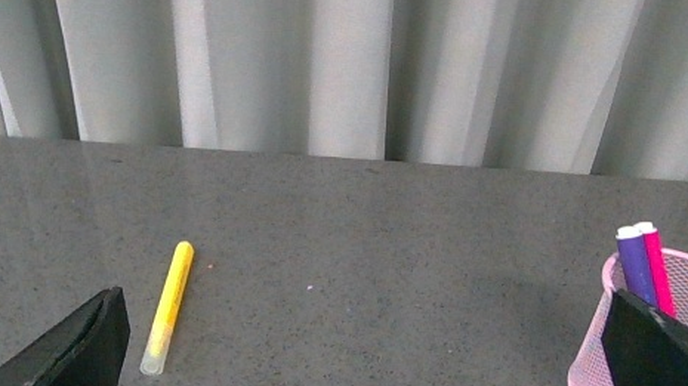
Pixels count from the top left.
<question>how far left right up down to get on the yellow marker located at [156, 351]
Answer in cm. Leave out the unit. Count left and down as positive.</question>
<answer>(+11.3, +23.3)</answer>
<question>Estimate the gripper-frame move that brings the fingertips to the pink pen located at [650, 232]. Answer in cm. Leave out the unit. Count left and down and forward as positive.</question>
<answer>(-19.1, +12.2, +20.3)</answer>
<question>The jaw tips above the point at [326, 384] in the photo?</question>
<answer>yes</answer>
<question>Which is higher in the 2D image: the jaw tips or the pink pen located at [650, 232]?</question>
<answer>the pink pen located at [650, 232]</answer>
